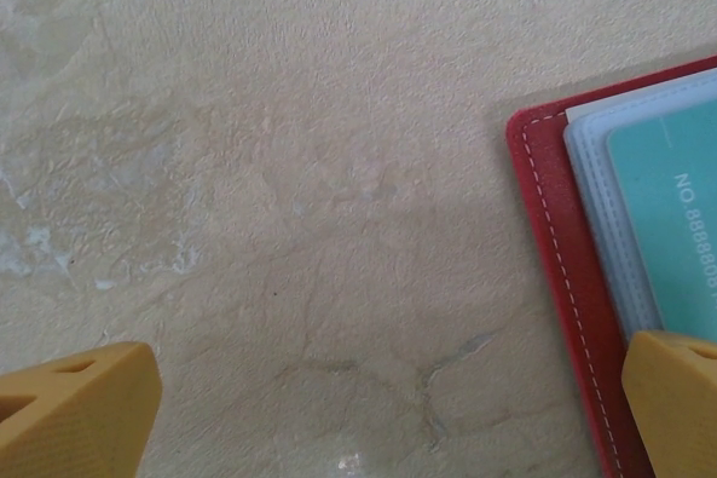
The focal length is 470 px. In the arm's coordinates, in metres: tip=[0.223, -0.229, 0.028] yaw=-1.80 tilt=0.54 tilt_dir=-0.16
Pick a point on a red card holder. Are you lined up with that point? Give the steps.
Red card holder: at (541, 162)
Spot straight below the gripper: (388, 340)
Offset right in the picture: about 0.034 m
Offset up in the picture: about 0.040 m
Picture right, in the arm's axes = (cos(yaw), sin(yaw)) = (cos(-1.80), sin(-1.80)) = (-0.227, -0.974)
Picture up, in the arm's axes = (-sin(yaw), cos(yaw)) = (0.974, -0.227)
Move = offset right * picture right + offset up * picture up = 0.034 * (-0.227, -0.974) + 0.040 * (0.974, -0.227) = (0.031, -0.042) m
Goal = tip + move = (0.223, -0.229) + (0.031, -0.042) = (0.254, -0.271) m
Distance to move = sqrt(0.031^2 + (-0.042)^2) = 0.052 m
Lined up (within 0.02 m)? 0.052 >= 0.02, so no
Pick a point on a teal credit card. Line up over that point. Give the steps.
Teal credit card: at (694, 166)
Spot straight below the gripper: (388, 340)
Offset right in the picture: about 0.060 m
Offset up in the picture: about 0.038 m
Picture right, in the arm's axes = (cos(yaw), sin(yaw)) = (cos(-1.80), sin(-1.80)) = (-0.227, -0.974)
Picture up, in the arm's axes = (-sin(yaw), cos(yaw)) = (0.974, -0.227)
Move = offset right * picture right + offset up * picture up = 0.060 * (-0.227, -0.974) + 0.038 * (0.974, -0.227) = (0.023, -0.067) m
Goal = tip + move = (0.223, -0.229) + (0.023, -0.067) = (0.246, -0.296) m
Distance to move = sqrt(0.023^2 + (-0.067)^2) = 0.071 m
Lined up before the move (within 0.02 m)? 0.071 >= 0.02, so no
